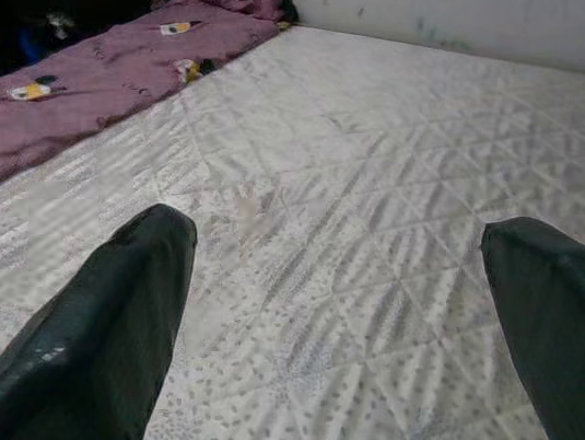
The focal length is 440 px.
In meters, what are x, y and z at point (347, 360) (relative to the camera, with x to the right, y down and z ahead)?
(0.061, 0.157, 0.502)

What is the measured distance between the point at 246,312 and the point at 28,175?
0.50 m

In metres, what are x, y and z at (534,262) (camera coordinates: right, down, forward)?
(0.044, 0.008, 0.080)

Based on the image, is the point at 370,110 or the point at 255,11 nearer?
the point at 370,110

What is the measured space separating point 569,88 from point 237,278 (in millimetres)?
959

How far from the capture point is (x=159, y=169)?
0.80 m

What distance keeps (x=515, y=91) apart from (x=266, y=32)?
70.4 cm

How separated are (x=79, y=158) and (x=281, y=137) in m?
0.38

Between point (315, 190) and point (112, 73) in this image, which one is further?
point (112, 73)

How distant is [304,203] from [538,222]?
63.0cm

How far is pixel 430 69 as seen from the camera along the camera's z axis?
1141mm

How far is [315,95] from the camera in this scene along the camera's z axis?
1.02 metres

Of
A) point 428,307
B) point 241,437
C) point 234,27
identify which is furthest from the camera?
point 234,27

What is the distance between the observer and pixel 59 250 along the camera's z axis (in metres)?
0.65

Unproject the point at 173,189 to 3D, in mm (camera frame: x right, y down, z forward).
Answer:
(-198, -50, 752)

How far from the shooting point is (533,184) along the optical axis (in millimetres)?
761

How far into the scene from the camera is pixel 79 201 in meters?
0.73

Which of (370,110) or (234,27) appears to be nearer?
(370,110)

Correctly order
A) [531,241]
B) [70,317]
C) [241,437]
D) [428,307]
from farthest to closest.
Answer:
[428,307] > [241,437] > [531,241] > [70,317]

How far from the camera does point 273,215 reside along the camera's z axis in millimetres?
697

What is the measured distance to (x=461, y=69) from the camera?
3.741 feet

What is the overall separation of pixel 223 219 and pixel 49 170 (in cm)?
35.2

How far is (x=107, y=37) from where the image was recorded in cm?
125.1
